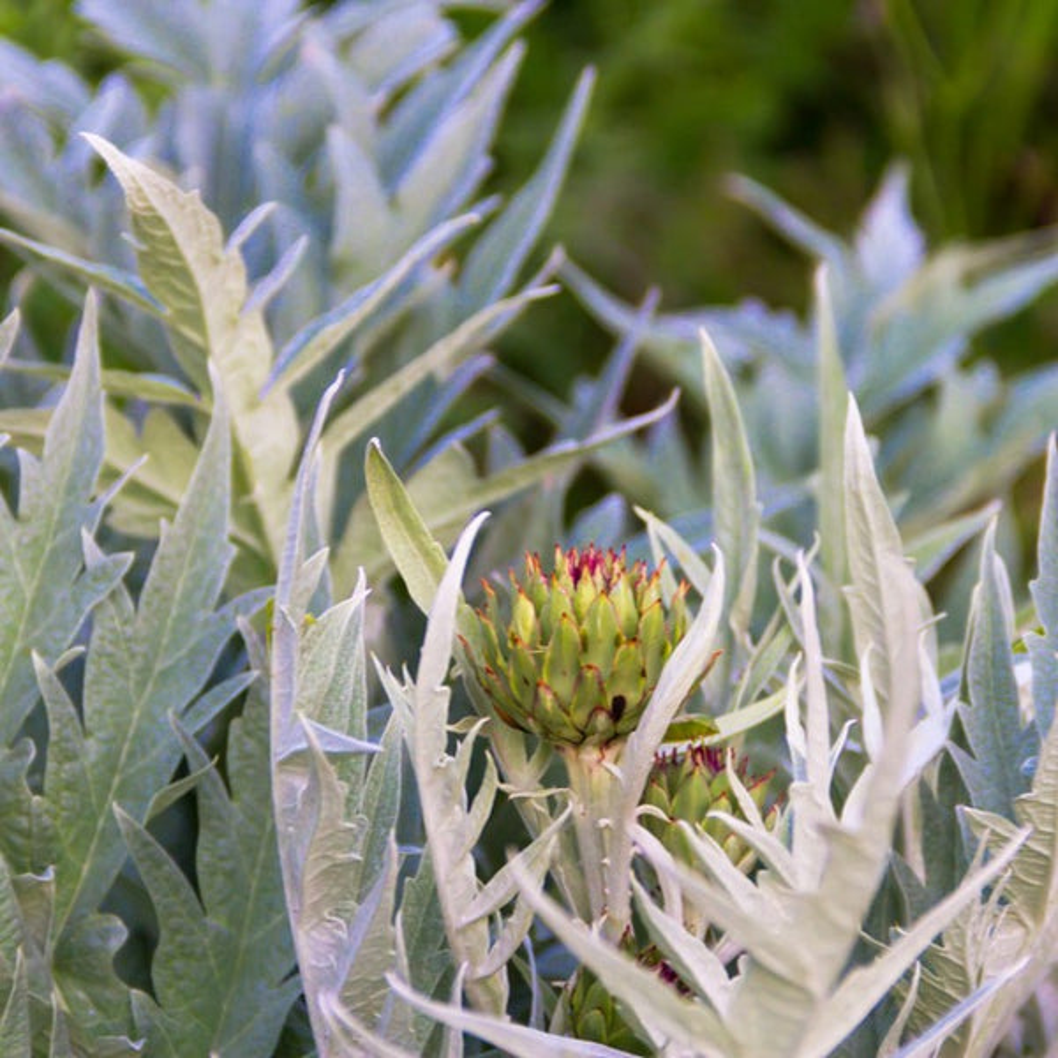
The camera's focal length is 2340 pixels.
The camera sees the thick green stem at (x=595, y=822) at a depth of 0.604 meters.
When point (x=163, y=485) and the serrated leaf at (x=138, y=683) are compared by distance to the camera, the closer is the serrated leaf at (x=138, y=683).
Looking through the camera, point (x=947, y=780) is about 0.673 meters away.
